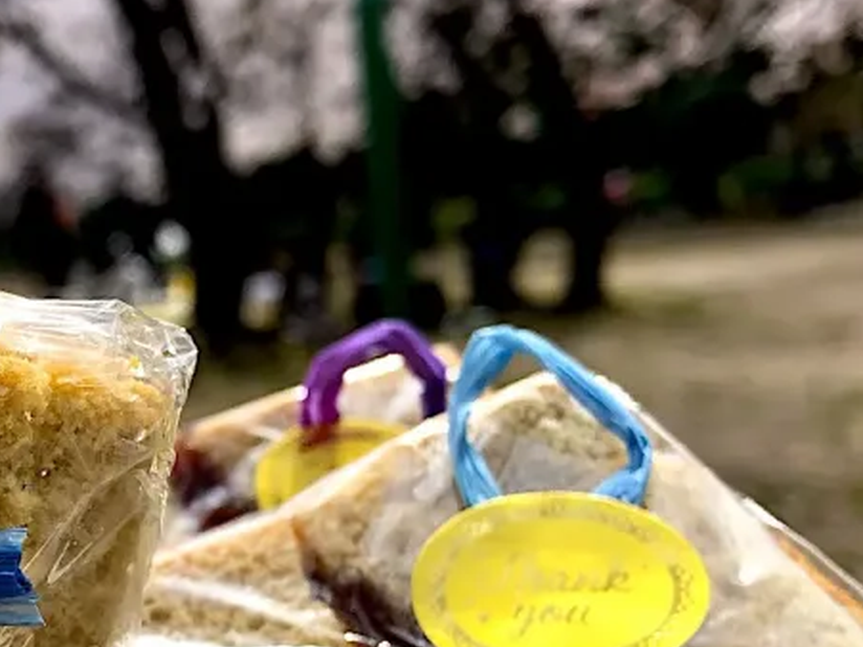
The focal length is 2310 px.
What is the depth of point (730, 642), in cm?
27.9
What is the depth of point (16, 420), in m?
0.227
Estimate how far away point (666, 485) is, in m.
0.290
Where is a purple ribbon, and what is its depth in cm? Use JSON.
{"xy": [364, 353], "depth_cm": 33.5}
